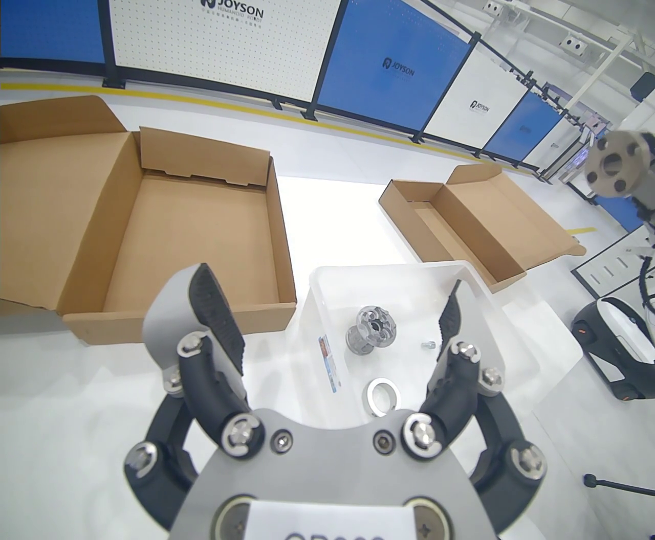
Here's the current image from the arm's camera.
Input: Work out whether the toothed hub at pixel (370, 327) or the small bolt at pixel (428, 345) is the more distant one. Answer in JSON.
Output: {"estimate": "small bolt"}
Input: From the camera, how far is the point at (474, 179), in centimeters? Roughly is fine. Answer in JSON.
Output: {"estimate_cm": 69}
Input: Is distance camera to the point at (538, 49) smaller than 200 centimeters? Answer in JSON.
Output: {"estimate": false}
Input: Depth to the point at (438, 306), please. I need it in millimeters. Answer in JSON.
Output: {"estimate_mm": 465}
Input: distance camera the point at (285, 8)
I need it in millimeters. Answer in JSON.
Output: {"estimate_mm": 1418}
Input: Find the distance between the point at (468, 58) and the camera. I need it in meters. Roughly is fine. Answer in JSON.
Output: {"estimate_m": 2.04}
